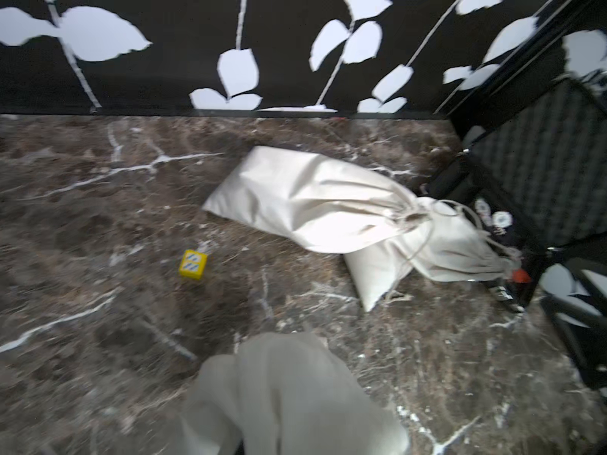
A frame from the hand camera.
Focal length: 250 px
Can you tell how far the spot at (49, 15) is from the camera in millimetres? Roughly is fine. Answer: 301 millimetres
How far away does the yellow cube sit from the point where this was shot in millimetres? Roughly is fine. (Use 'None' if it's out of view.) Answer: 346 millimetres
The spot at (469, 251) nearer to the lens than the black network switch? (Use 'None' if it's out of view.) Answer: None
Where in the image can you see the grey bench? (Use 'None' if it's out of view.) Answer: None
